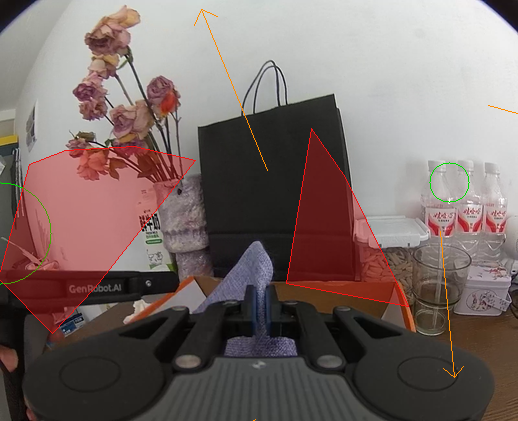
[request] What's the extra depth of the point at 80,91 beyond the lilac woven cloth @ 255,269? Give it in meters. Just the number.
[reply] 0.120
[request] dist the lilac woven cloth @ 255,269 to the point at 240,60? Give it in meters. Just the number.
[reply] 0.479
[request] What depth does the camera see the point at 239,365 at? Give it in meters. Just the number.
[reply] 0.054
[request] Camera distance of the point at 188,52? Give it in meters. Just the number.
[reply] 0.460
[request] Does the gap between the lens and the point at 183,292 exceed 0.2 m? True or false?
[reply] True
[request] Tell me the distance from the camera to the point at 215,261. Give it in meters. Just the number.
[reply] 0.452
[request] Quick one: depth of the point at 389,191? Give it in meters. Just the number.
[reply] 0.391
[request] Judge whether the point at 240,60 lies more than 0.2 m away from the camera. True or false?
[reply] True
